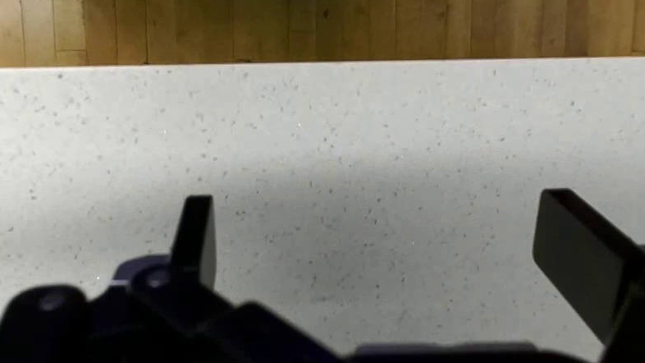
[request] Give an estimate of the distance between the surface at x=413, y=299 and the surface at x=59, y=303.
Options: 16.6 cm | 34.1 cm
[reply] 34.1 cm
[request] Give an estimate of the distance between the surface at x=405, y=259 and the surface at x=6, y=144.
Options: 51.5 cm | 26.1 cm
[reply] 26.1 cm
[request] Give an estimate of the distance between the surface at x=302, y=248 and the surface at x=285, y=299.
Options: 2.0 cm | 3.5 cm
[reply] 3.5 cm
[request] Checking: how far is the surface at x=302, y=248 from my camera right now?
Options: 23.3 cm | 66.2 cm | 111.6 cm | 39.2 cm
[reply] 39.2 cm
[request] distance camera the surface at x=592, y=268
Options: 68.3 cm | 31.1 cm | 14.1 cm
[reply] 14.1 cm
[request] How far away from the viewer does the surface at x=285, y=299 sit?
Options: 20.4 cm | 39.6 cm
[reply] 39.6 cm
[request] Give me the depth of the surface at x=59, y=303.
Options: 2.3 cm | 3.7 cm | 6.2 cm | 10.3 cm
[reply] 10.3 cm
